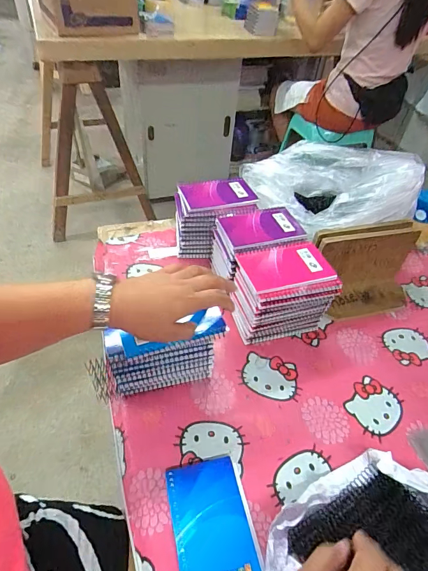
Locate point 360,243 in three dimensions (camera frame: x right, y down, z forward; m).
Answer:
(0.239, -0.068, 0.589)

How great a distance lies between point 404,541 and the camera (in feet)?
1.277

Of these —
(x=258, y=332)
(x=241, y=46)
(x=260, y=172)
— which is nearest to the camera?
(x=258, y=332)

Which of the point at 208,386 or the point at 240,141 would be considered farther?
the point at 240,141

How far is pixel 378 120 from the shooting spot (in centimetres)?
136.4

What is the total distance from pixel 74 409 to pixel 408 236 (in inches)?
43.12

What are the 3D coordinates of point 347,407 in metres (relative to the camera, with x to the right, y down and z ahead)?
(0.190, 0.174, 0.512)

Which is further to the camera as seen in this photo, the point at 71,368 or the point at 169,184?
the point at 169,184

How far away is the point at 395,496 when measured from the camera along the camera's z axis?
414 millimetres

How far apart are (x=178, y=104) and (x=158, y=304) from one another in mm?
1495

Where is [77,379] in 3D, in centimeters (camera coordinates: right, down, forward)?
(-47.1, 32.4, 124.8)

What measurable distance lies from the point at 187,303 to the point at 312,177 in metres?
0.407

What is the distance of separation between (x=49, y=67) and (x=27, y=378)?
148.0 cm

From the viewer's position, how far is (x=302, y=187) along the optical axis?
69.8cm

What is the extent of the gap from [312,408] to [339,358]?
0.335 ft

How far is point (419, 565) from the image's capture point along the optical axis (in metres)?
0.373

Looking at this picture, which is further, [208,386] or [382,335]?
[382,335]

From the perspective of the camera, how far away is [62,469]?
105.8 centimetres

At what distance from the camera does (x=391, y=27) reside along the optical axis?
1160 millimetres

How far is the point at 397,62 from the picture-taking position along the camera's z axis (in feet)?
4.011

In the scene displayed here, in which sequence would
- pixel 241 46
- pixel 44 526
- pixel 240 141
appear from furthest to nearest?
pixel 240 141
pixel 241 46
pixel 44 526

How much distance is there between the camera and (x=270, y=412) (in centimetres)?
49.9

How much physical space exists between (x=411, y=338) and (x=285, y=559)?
0.403 meters
